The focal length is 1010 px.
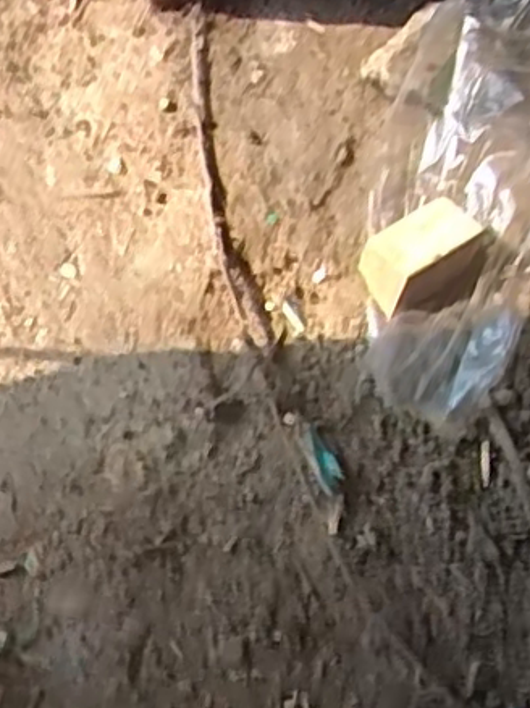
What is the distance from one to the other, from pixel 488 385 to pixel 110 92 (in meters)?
0.21

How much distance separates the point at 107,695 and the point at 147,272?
0.17 meters

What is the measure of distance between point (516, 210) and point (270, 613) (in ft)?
0.65

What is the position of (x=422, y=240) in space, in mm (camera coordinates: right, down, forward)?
(63, -46, 413)

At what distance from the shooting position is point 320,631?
38.1 cm

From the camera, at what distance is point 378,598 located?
1.248 ft

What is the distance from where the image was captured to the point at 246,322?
43.3 centimetres

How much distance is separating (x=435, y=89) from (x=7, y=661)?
29.9 centimetres

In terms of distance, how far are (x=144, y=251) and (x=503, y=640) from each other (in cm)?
21.4

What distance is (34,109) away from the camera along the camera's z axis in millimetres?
457

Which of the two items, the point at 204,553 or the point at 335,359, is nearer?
the point at 204,553

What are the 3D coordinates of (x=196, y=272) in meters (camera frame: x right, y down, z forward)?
(-0.030, -0.035, 0.434)

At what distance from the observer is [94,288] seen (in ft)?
1.39

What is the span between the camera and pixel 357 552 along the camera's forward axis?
15.50 inches

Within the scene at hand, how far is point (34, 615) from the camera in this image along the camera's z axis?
1.238 feet

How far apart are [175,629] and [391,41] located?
269 mm

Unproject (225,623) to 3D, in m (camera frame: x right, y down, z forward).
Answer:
(-0.015, 0.103, 0.379)

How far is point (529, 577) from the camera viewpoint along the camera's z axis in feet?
1.29

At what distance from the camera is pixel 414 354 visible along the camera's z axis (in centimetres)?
42.6

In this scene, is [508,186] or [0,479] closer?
[0,479]

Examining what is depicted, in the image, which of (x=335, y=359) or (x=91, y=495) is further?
(x=335, y=359)
